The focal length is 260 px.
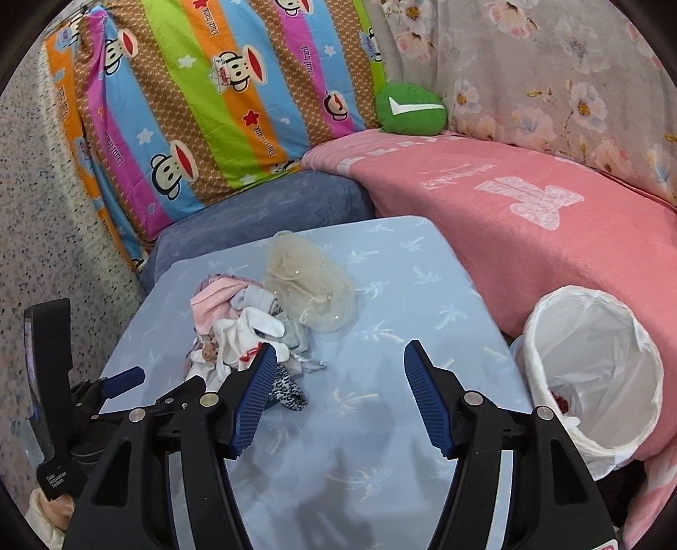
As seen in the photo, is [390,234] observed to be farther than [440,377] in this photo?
Yes

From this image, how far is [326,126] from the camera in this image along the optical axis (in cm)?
101.8

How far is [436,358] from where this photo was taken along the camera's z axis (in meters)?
0.269

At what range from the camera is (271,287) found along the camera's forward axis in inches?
15.15

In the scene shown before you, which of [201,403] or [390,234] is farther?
[390,234]

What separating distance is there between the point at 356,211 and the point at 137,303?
2.919 ft

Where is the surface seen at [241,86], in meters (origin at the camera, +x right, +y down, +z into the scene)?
(-0.370, -0.739, 0.720)

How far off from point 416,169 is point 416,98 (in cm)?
70.7

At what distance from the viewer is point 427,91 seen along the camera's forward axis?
995 millimetres

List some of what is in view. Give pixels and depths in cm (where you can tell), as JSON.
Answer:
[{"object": "pink blanket", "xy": [508, 203], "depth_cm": 41.2}, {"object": "white-lined bin", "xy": [593, 372]}, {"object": "green cushion", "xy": [411, 110], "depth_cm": 101.2}, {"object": "striped monkey-print pillow", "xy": [203, 102], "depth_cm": 67.9}]

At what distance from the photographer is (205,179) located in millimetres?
861

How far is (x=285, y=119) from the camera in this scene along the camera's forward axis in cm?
89.8

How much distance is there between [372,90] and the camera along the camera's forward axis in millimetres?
1026

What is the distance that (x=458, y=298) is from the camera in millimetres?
331

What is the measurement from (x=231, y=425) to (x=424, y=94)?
141.7 centimetres

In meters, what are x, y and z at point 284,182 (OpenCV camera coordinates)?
(-0.221, -0.406, 0.977)

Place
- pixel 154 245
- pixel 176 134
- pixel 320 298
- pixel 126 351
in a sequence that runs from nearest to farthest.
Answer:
1. pixel 320 298
2. pixel 126 351
3. pixel 176 134
4. pixel 154 245

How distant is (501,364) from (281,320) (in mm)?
270
